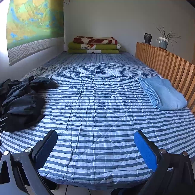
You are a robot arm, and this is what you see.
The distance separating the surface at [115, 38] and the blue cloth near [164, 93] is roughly 155.7 centimeters.
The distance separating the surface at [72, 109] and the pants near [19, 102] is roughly 24.5 centimeters.
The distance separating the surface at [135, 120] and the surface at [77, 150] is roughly 23.2 centimeters.
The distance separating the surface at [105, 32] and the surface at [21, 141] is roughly 194.6 centimeters.
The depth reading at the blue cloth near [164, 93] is 44.2 centimeters.
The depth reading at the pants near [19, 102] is 29.9 centimeters.
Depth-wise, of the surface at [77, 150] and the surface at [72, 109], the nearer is the surface at [77, 150].
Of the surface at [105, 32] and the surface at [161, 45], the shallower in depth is the surface at [161, 45].
